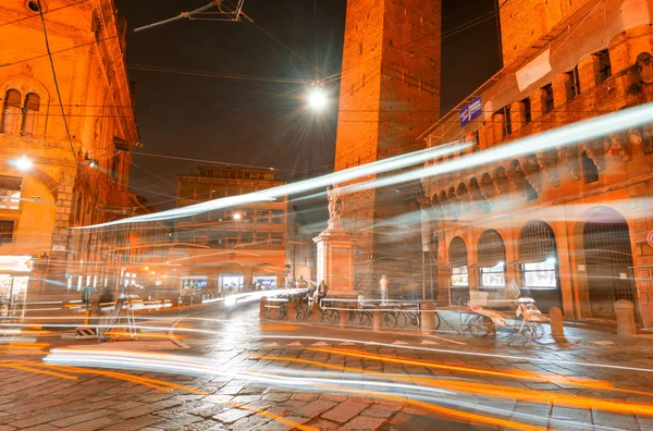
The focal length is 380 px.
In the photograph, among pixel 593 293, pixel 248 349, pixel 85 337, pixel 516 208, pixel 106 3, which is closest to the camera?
pixel 248 349

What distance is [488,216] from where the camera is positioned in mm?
18578

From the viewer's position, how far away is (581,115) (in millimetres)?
13023

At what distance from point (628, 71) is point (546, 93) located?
444 centimetres

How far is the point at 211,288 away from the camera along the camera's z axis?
39.8 metres

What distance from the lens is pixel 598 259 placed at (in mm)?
13359

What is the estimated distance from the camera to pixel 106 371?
5441 millimetres

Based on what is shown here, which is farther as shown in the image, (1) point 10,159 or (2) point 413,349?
(1) point 10,159

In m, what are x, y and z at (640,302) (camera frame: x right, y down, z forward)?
(9.33, 2.57, 11.23)

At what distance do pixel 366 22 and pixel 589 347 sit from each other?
28384mm

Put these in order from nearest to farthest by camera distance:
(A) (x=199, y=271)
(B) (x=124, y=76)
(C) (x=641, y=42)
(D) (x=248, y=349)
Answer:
(D) (x=248, y=349)
(C) (x=641, y=42)
(B) (x=124, y=76)
(A) (x=199, y=271)

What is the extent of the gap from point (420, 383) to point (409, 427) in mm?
1436

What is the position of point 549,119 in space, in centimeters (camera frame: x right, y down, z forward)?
(854, -369, 1449)

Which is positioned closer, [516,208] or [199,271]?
[516,208]

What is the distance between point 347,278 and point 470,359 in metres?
7.21

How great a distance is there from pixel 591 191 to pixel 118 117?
28094 mm

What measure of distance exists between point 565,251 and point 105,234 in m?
27.8

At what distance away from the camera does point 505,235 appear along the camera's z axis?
1706 centimetres

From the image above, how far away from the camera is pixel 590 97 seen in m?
12.7

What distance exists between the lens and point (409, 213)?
92.1 ft

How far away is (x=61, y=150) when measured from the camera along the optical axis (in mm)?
17359

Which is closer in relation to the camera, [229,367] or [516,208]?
[229,367]

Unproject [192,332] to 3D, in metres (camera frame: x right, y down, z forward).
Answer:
(-3.48, 3.03, 9.78)
